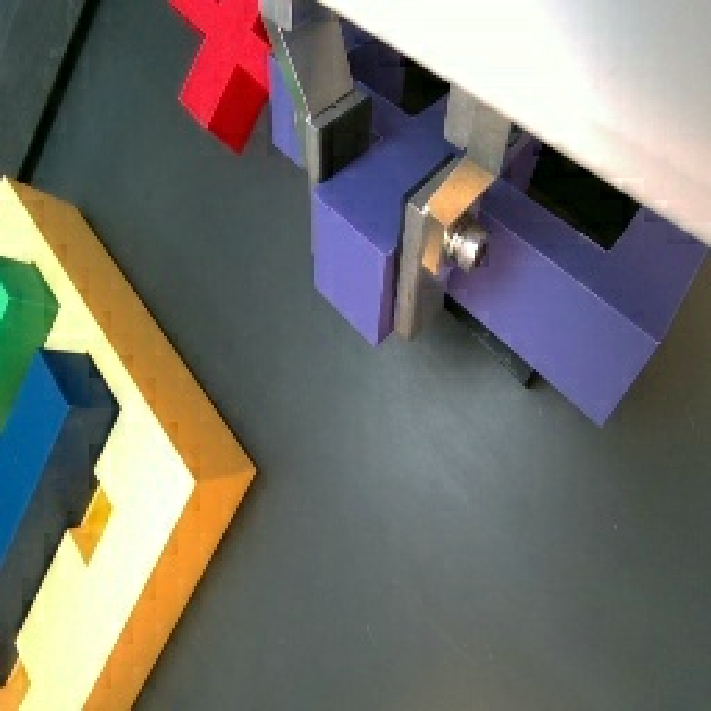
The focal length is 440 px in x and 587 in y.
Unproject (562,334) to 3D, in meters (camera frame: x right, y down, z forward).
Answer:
(0.069, -0.006, 0.139)

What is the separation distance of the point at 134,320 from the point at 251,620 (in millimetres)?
158

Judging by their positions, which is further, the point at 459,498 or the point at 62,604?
the point at 62,604

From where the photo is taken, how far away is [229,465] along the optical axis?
23.9 centimetres

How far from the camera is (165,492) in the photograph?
218 millimetres

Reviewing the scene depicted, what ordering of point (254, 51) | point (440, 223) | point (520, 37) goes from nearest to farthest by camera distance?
point (520, 37), point (440, 223), point (254, 51)

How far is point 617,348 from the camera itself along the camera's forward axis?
12.8cm

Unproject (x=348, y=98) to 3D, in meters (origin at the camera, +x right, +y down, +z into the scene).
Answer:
(0.001, -0.065, 0.144)

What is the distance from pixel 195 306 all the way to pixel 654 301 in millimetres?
250

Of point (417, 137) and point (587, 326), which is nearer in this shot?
point (587, 326)

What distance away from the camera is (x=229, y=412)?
0.893 ft

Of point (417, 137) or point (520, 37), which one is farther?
point (417, 137)

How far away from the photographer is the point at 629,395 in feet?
0.61

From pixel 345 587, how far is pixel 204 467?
0.09 metres

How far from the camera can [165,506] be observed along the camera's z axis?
21.7 centimetres

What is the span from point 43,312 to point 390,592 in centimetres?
23.4

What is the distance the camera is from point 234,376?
0.892 ft

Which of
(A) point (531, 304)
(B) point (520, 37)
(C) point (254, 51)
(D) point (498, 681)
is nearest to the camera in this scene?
(B) point (520, 37)

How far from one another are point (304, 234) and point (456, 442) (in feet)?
0.41

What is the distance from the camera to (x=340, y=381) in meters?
0.24

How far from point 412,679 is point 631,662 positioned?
0.318 feet

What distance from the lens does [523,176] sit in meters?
0.18

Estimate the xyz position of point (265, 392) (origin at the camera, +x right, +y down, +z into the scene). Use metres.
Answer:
(-0.049, 0.016, 0.262)
